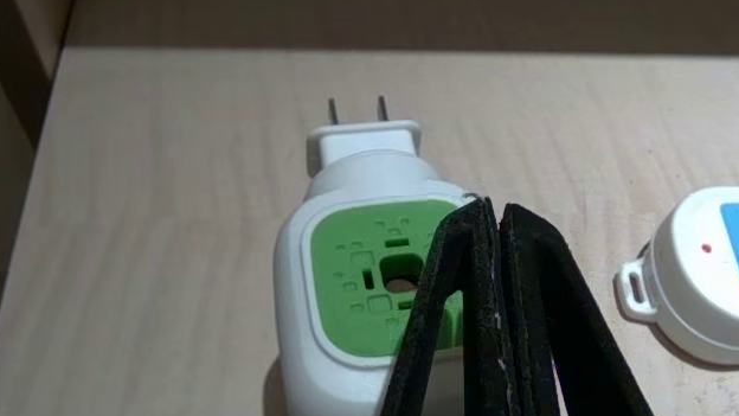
<question>The point at <678, 255> is how far from the camera? In inches, please.</question>
<answer>8.7 inches.</answer>
<question>The point at <213, 340> is how far from the camera? In inches, please.</question>
<answer>9.0 inches.</answer>
<question>The point at <629, 100> is how far from the camera? In inches, please.</question>
<answer>11.7 inches.</answer>
<question>The point at <493, 24> is how far from the camera? In inches, please.</question>
<answer>12.6 inches.</answer>
